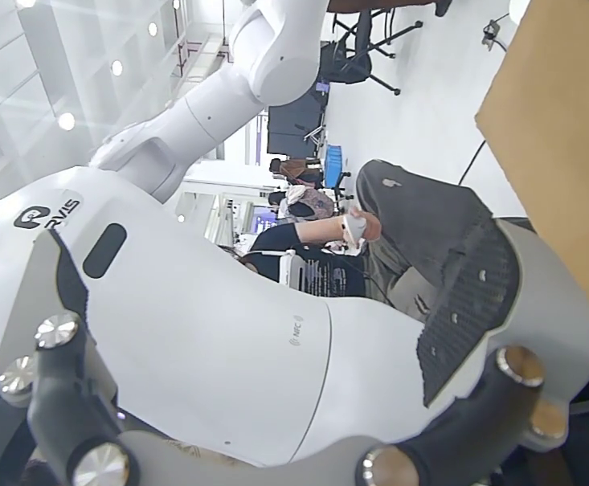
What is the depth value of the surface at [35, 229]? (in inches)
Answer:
13.7 inches
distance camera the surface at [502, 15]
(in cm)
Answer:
160.7 centimetres
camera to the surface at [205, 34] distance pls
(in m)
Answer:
6.381 metres
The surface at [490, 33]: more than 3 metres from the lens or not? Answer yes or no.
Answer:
no
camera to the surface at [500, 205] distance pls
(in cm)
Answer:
162.1 centimetres
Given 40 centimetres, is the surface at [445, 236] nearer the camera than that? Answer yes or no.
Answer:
no
